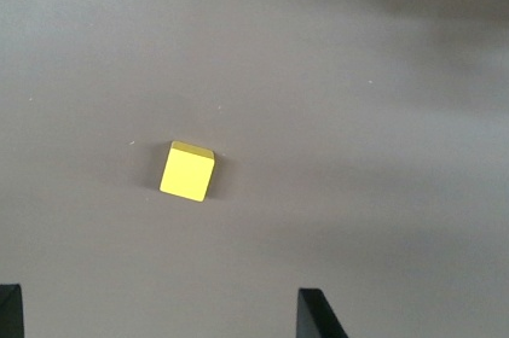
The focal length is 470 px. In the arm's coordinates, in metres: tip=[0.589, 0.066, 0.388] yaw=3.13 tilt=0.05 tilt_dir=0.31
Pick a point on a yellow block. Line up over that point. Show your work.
Yellow block: at (190, 163)
Where the gripper would land: (199, 136)
Gap right in the image ~ -0.009 m
Gap up in the image ~ -0.023 m
Image right, in the arm's axes = (cos(yaw), sin(yaw)) = (cos(3.13), sin(3.13)) = (-1.000, 0.012)
Image up, in the arm's axes = (-sin(yaw), cos(yaw)) = (-0.012, -1.000)
Move = gap right * image right + gap up * image up = -0.009 * (-1.000, 0.012) + (-0.023) * (-0.012, -1.000) = (0.009, 0.023) m
New position = tip + move = (0.589, 0.066) + (0.009, 0.023) = (0.598, 0.089) m
Distance to move = sqrt(0.009**2 + 0.023**2) = 0.025 m
Lined up before the move (within 0.02 m)? 0.025 >= 0.02, so no
